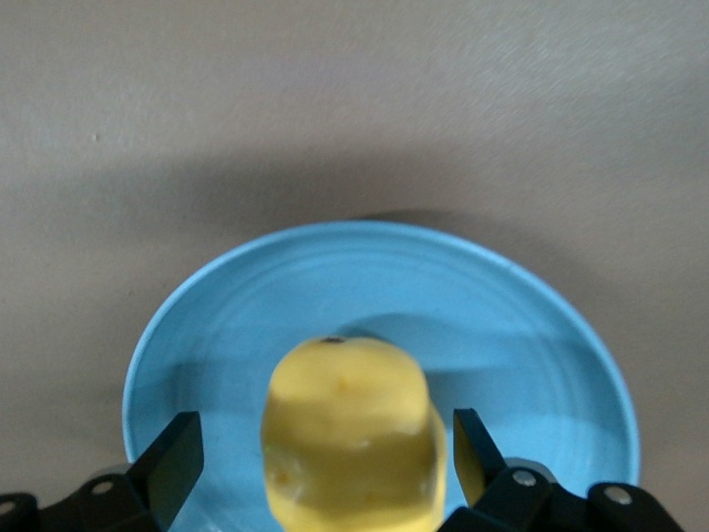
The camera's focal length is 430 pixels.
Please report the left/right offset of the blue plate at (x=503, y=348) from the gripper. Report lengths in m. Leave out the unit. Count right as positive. 0.066
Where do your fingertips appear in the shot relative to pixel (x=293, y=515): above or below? above
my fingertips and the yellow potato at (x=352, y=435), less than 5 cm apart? yes
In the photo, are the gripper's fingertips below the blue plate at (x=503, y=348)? yes
